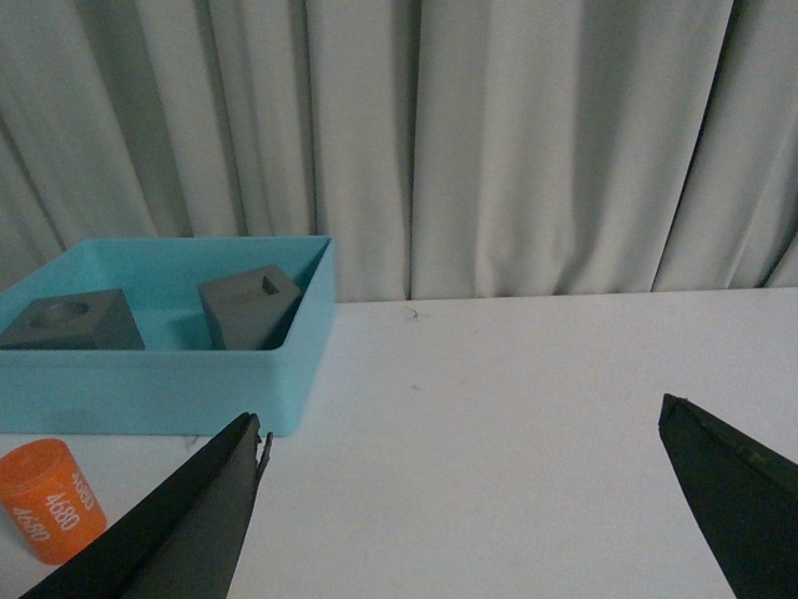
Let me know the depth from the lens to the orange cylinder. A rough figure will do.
33 centimetres
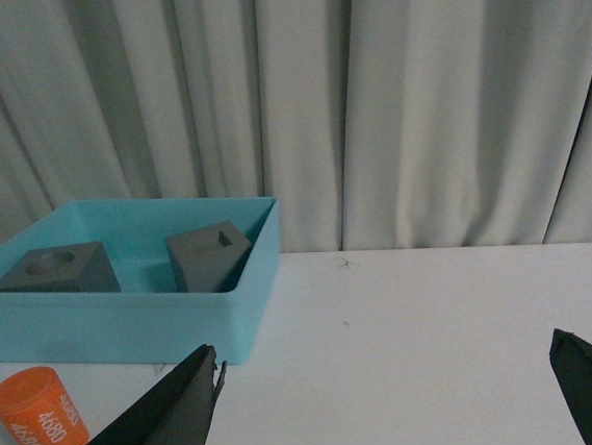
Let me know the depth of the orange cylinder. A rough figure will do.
33 centimetres
